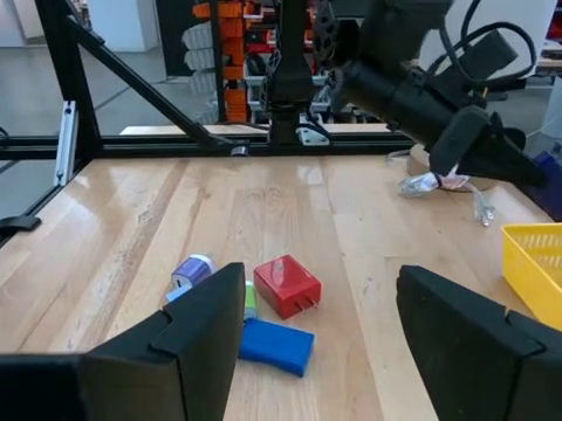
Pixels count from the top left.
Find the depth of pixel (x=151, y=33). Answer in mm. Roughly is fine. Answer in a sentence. I'd say 4947 mm.
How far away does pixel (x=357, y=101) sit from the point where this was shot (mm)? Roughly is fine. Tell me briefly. Depth: 376 mm.
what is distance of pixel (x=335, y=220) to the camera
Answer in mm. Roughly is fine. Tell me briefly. Somewhere near 513 mm.
